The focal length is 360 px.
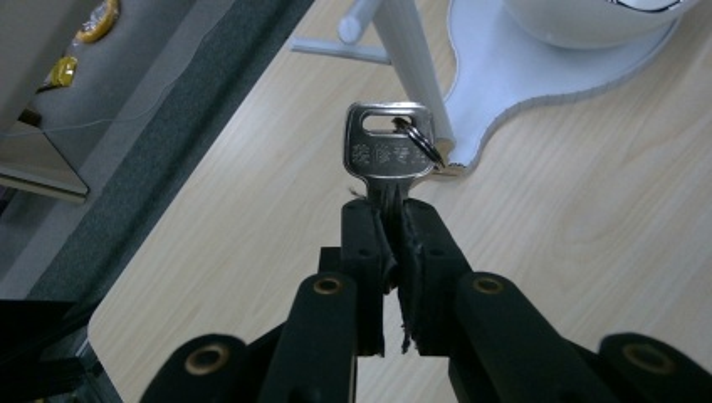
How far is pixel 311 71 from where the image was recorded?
0.390 m

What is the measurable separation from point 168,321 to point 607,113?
1.434 feet

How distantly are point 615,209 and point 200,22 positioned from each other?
1741 millimetres

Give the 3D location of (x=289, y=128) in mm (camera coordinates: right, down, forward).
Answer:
(-67, -76, 379)

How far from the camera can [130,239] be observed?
1.351 metres

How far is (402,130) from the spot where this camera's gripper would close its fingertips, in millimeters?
29

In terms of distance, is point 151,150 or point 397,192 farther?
point 151,150

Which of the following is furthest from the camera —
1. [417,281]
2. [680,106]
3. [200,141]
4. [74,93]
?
[74,93]

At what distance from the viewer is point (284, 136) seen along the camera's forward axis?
378 millimetres

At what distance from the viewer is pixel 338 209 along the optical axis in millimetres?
335

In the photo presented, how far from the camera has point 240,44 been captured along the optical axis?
4.708 feet

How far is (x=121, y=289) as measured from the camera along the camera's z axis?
40.2 centimetres

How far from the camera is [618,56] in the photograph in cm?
27.1

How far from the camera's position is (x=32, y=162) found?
140.0cm

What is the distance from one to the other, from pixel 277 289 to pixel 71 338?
1.343 metres

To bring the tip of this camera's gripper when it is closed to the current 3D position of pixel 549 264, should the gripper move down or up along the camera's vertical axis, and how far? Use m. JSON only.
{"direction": "down", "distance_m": 0.040}

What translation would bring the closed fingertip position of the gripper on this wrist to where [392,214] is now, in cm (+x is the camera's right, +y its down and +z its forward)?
(0.2, -0.2, 0.6)

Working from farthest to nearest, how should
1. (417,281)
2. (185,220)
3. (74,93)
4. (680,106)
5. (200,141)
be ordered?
(74,93) > (200,141) > (185,220) > (680,106) > (417,281)

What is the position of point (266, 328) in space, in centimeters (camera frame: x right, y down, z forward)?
(-8.0, 11.5, 32.8)

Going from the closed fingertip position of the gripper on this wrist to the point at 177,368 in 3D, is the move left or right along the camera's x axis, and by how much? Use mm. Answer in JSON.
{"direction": "left", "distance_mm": 37}

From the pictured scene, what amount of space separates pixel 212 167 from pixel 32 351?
3.692ft

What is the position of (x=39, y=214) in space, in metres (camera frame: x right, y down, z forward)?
(-1.358, 0.057, 1.554)

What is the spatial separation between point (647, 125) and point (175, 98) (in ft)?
5.199

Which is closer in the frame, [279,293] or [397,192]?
[397,192]

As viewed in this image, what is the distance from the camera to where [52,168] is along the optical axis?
145.3 centimetres

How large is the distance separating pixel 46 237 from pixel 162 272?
5.076 ft

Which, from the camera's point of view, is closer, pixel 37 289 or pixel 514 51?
pixel 514 51
